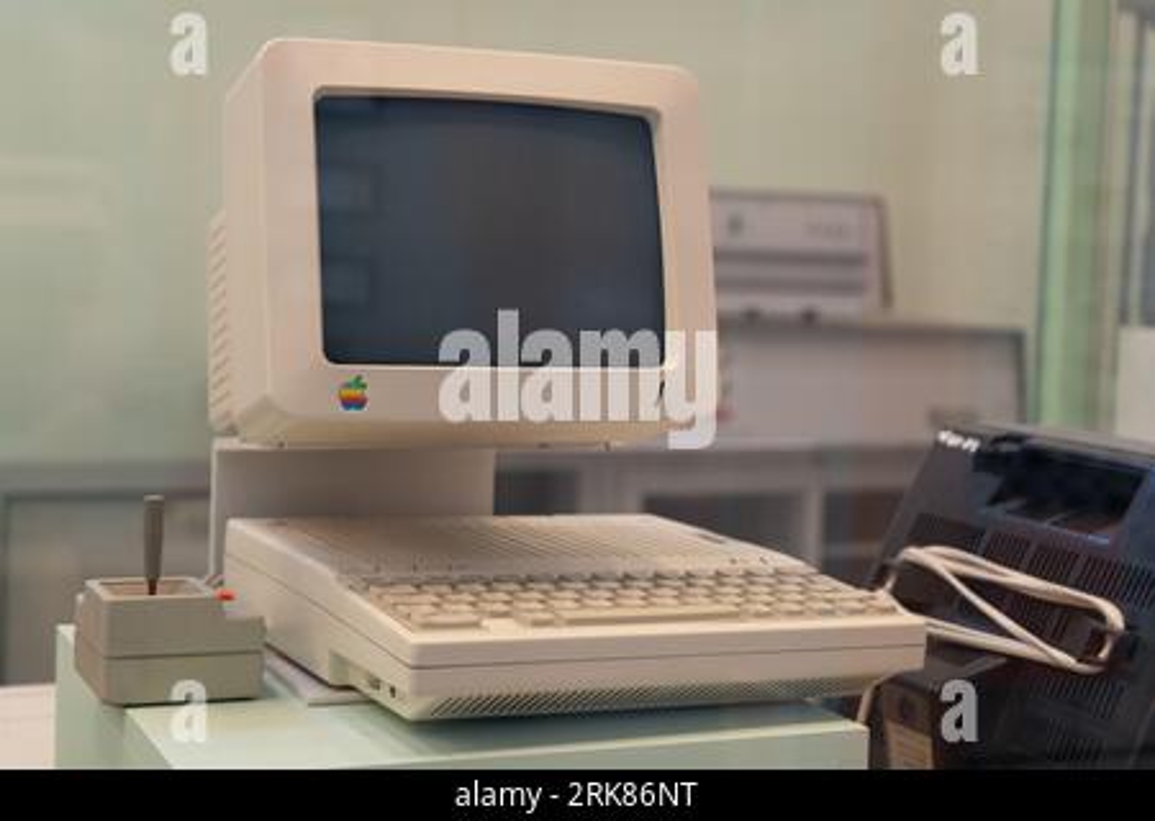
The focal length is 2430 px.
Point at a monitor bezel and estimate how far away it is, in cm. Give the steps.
Location: (427, 78)
Endpoints: (232, 247), (699, 144)
Size in the image = sqrt((699 - 232)**2 + (247 - 144)**2) = 478 px
True size ~ 25.3 cm
Depth = focal length * true size / size in the image = 2430 * 25.3 / 478 = 128.6 cm
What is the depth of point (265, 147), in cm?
126.8
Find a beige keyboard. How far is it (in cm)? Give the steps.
Location: (560, 614)
Endpoints: (227, 578), (920, 640)
Size in the image = sqrt((920 - 227)**2 + (640 - 578)**2) = 696 px
True size ~ 36.0 cm
Depth = focal length * true size / size in the image = 2430 * 36.0 / 696 = 125.7 cm
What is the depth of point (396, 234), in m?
1.30
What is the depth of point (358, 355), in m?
1.28
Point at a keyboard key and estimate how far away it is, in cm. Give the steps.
Location: (648, 614)
Endpoints: (558, 617), (740, 611)
Size in the image = sqrt((740 - 558)**2 + (617 - 611)**2) = 182 px
True size ~ 9.1 cm
Depth = focal length * true size / size in the image = 2430 * 9.1 / 182 = 121.5 cm
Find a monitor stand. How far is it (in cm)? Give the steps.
Location: (342, 483)
Endpoints: (211, 491), (491, 478)
Size in the image = sqrt((491 - 211)**2 + (491 - 478)**2) = 280 px
True size ~ 17.0 cm
Depth = focal length * true size / size in the image = 2430 * 17.0 / 280 = 147.5 cm
